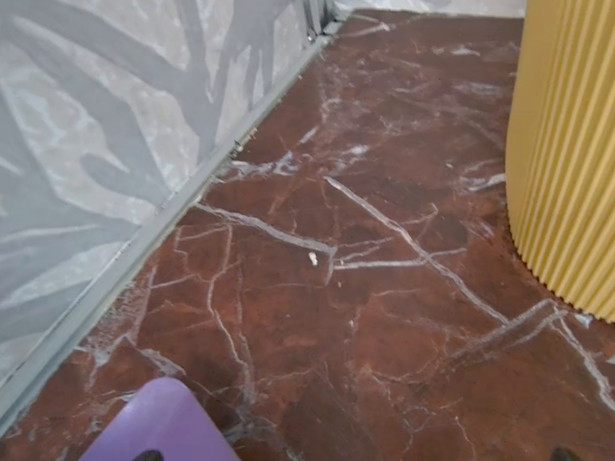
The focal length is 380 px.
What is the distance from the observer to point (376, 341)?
17.8 centimetres

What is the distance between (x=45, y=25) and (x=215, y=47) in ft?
0.454

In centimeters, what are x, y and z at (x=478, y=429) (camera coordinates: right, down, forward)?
(7.0, 7.6, 14.4)

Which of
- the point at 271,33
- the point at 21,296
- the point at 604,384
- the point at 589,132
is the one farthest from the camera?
the point at 271,33

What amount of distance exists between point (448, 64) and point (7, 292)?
352 mm

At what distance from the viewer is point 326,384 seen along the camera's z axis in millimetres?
171

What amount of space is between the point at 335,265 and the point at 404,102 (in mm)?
148

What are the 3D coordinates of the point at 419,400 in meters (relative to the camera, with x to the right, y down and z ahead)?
(0.049, 0.069, 0.157)

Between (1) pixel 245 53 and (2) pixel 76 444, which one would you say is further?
(1) pixel 245 53

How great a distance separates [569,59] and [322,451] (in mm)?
160

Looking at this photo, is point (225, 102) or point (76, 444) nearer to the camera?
point (76, 444)

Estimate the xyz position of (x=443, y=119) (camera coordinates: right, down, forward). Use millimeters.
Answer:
(100, -74, 271)

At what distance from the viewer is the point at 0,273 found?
26.3 centimetres

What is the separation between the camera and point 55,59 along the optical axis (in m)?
0.267

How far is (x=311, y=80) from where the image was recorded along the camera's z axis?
1.115 feet

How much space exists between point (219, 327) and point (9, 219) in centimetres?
15.7

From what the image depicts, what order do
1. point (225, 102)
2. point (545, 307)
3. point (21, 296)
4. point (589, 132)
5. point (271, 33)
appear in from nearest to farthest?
point (589, 132), point (545, 307), point (21, 296), point (225, 102), point (271, 33)

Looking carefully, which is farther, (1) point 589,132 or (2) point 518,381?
(2) point 518,381

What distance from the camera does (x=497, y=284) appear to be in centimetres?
18.1

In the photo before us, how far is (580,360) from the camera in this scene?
0.150 metres

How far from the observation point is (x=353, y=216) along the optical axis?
0.762 ft

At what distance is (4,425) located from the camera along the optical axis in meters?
0.199

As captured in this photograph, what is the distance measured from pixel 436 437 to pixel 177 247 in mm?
179
